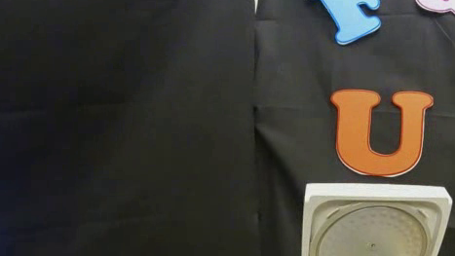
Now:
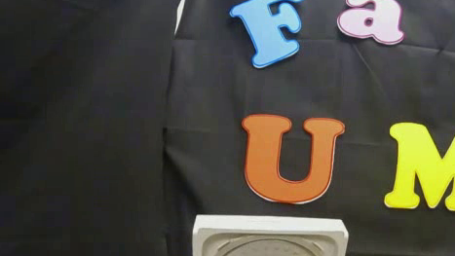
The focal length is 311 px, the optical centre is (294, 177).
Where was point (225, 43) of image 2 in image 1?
[306, 22]
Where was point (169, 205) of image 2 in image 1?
[261, 183]
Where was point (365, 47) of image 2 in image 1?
[446, 21]
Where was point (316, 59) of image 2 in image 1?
[398, 34]
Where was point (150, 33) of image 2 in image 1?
[229, 16]
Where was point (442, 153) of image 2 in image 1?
out of view
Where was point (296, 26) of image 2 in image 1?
[375, 3]
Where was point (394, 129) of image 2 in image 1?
out of view
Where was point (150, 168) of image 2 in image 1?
[242, 147]
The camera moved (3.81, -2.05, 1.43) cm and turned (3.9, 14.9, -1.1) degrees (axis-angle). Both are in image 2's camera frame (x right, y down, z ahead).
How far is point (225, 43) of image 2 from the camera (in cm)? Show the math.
In image 1: (306, 22)
Lens distortion: too large to triangulate
Estimated depth ~ 91.8 cm
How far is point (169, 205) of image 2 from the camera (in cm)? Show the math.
In image 1: (261, 183)
Lens distortion: too large to triangulate
Estimated depth ~ 95.8 cm
